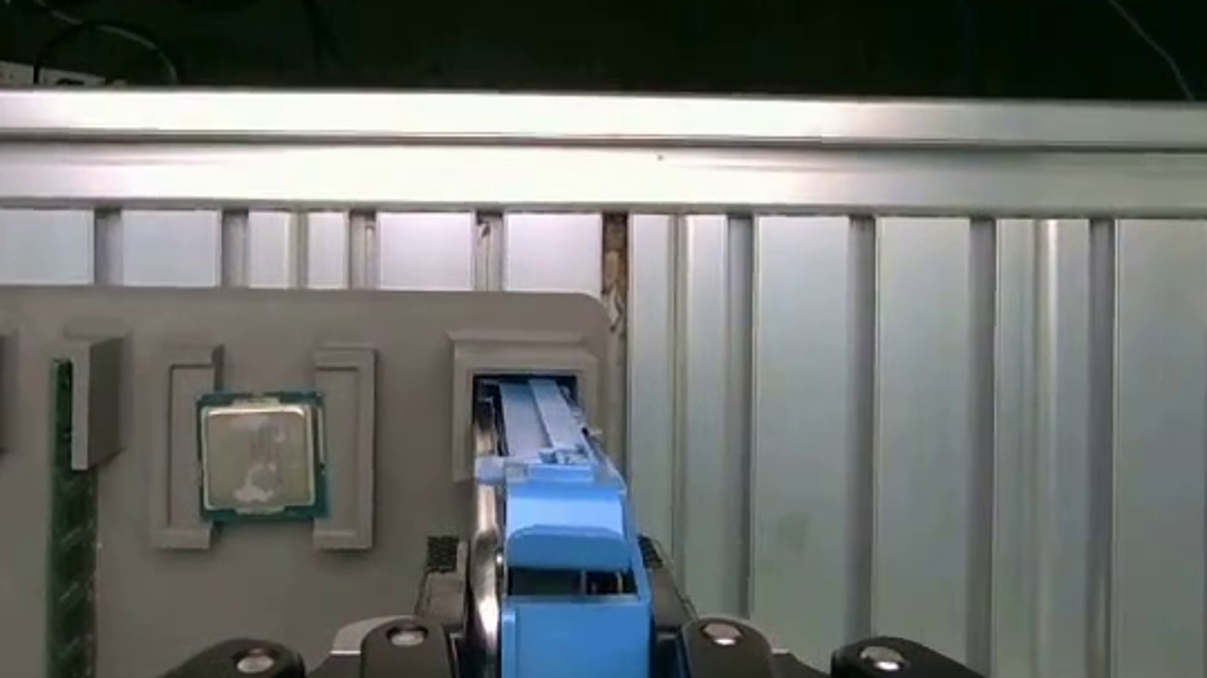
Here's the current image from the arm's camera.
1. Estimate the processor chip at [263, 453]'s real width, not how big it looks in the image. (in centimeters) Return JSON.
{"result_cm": 3.6}
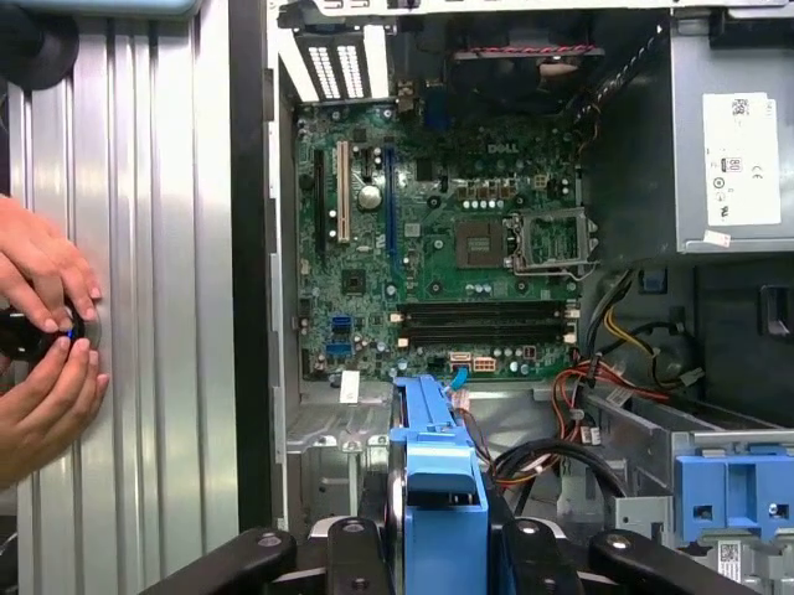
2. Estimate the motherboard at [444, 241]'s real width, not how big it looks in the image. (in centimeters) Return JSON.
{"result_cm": 24.5}
